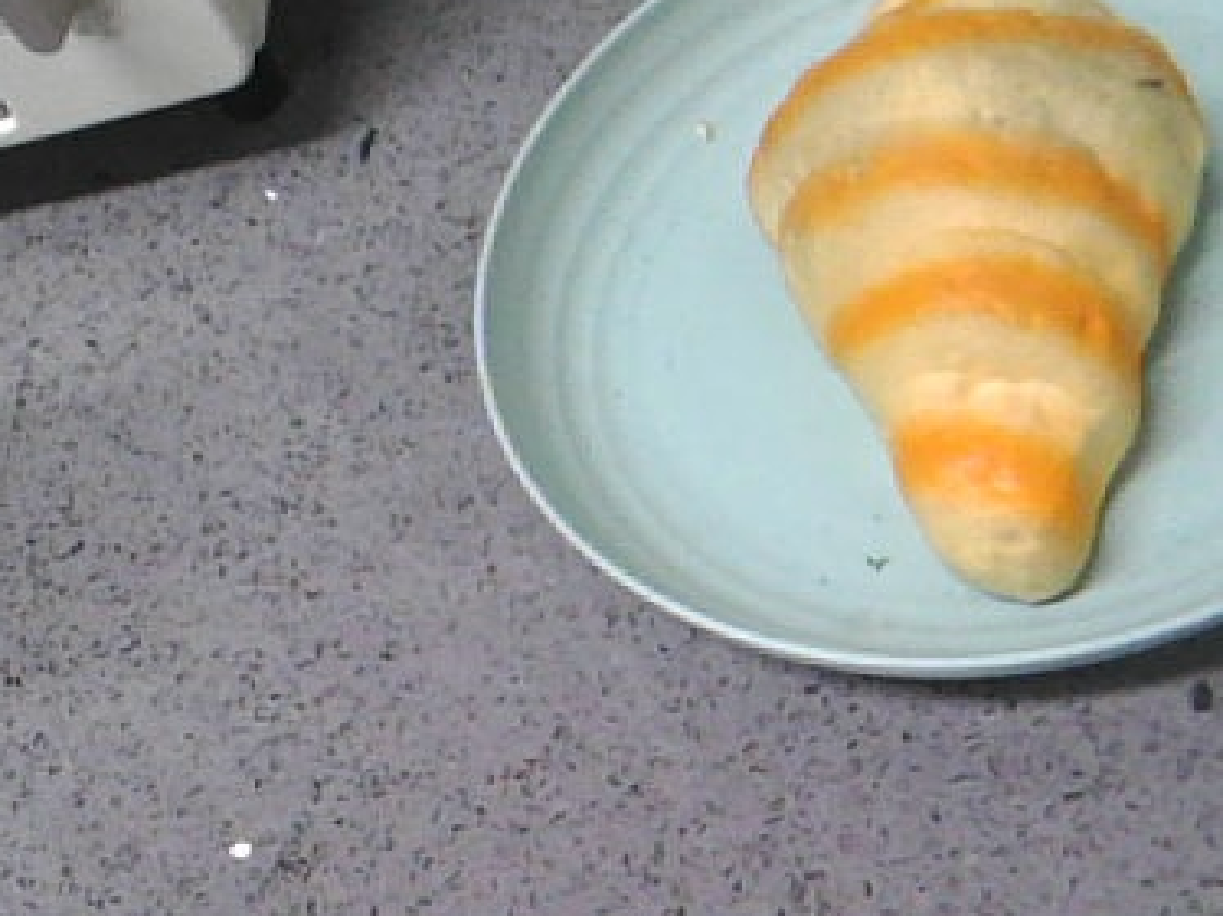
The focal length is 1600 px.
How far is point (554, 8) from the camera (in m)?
0.41
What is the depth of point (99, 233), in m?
0.42
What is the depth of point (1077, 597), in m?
0.28
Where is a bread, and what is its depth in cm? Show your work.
Location: (976, 181)
Opposite edges: (836, 361), (1204, 155)
Size in pixels = sqrt((1204 - 836)^2 + (361 - 155)^2) = 422 px
True size ≈ 7.6 cm
Depth = focal length * true size / size in pixels = 1600 * 7.6 / 422 = 28.8 cm
